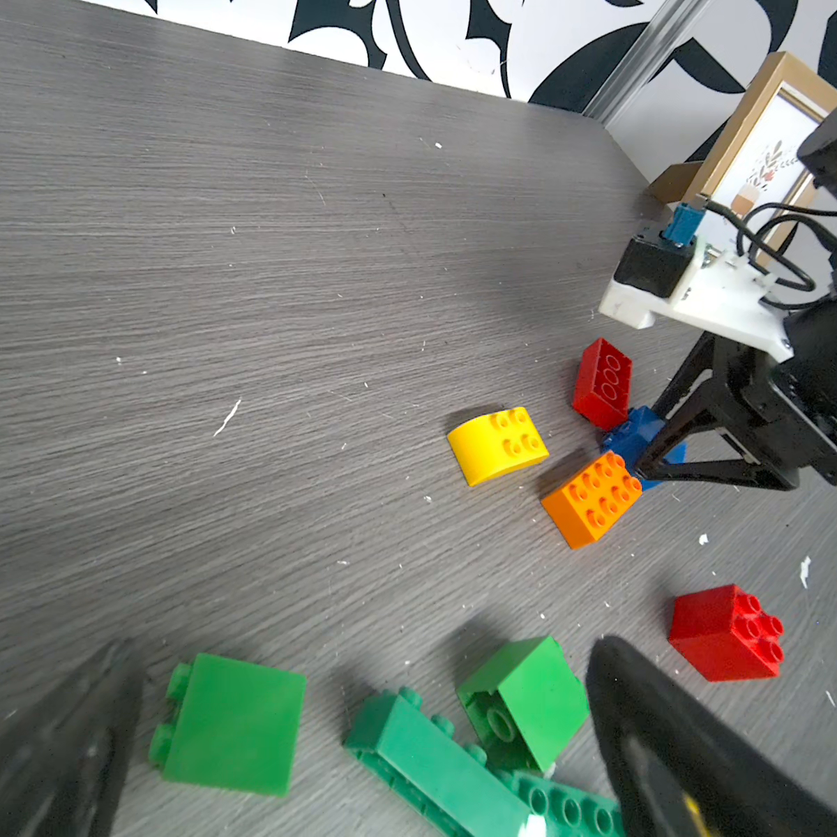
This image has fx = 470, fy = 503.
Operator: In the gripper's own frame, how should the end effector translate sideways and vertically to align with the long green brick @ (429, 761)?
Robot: It's 2.6 cm to the right and 9.2 cm down.
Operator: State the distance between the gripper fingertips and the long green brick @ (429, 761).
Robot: Close to 10.1 cm.
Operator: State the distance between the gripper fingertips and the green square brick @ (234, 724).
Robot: Close to 7.8 cm.
